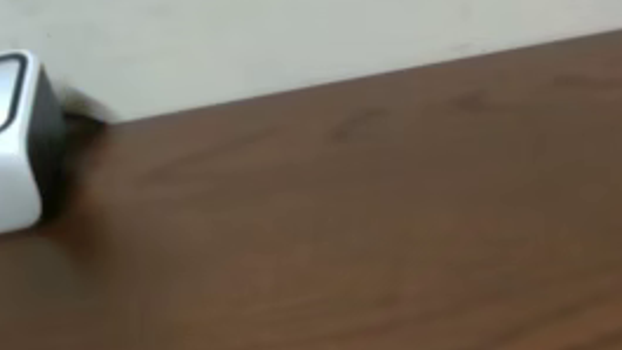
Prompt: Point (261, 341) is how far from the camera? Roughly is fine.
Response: 14 inches

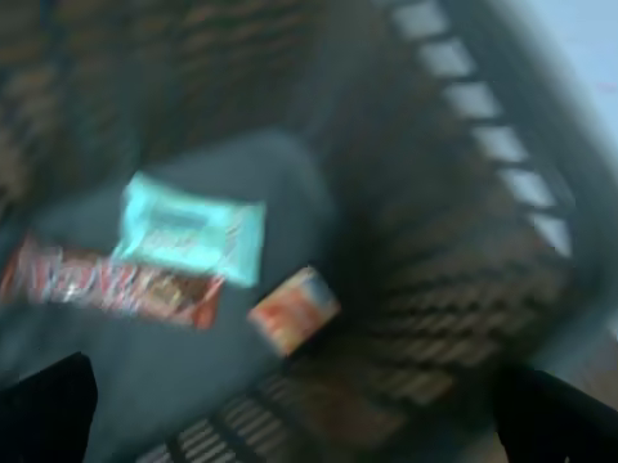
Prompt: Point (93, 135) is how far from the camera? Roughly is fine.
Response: 12 inches

